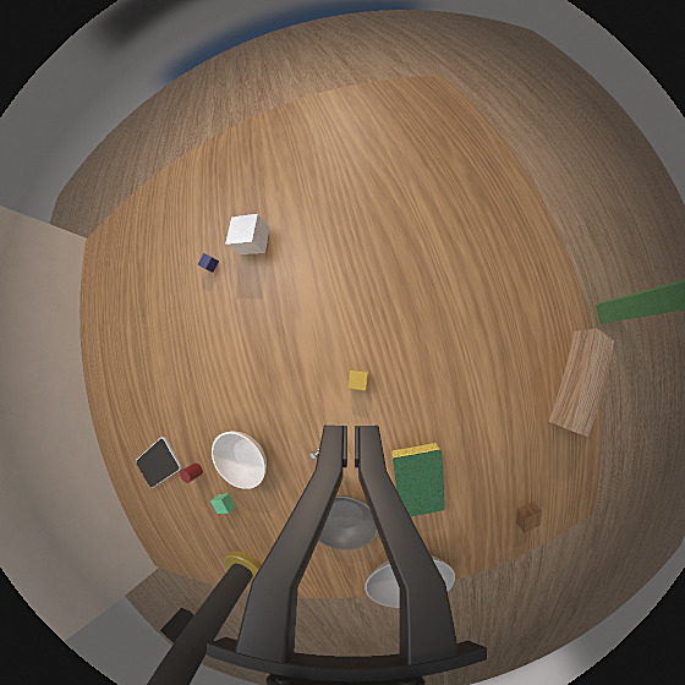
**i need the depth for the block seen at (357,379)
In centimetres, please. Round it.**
32

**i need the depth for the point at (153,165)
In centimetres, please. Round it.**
138

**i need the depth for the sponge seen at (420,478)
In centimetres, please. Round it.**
30

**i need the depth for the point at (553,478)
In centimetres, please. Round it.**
29

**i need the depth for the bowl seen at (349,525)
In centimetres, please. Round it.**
34

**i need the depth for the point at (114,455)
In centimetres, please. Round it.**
43

